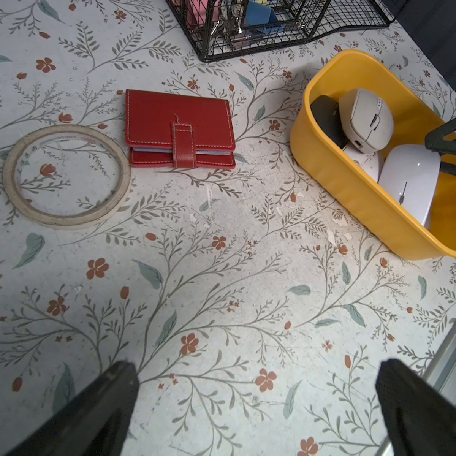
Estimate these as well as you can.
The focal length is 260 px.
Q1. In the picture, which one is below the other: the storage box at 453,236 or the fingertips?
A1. the fingertips

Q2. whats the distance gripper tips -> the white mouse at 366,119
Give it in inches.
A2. around 10.8in

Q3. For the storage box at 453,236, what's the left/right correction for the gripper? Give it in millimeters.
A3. right 231mm

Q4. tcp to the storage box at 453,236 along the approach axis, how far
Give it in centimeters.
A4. around 19.7cm

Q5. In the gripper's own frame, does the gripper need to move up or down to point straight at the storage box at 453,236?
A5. down

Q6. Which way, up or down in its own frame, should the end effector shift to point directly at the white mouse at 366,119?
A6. up

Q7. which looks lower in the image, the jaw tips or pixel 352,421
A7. pixel 352,421

